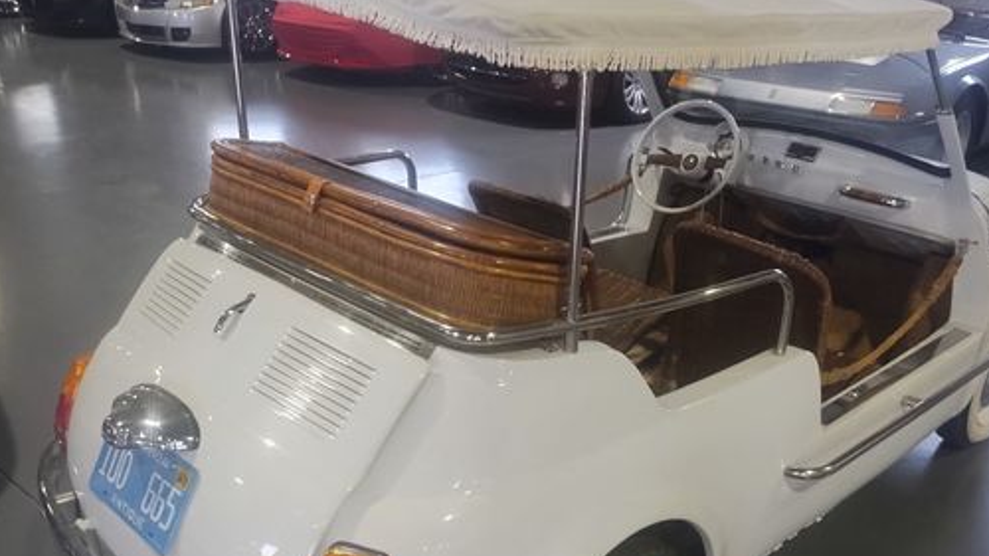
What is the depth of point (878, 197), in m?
2.479
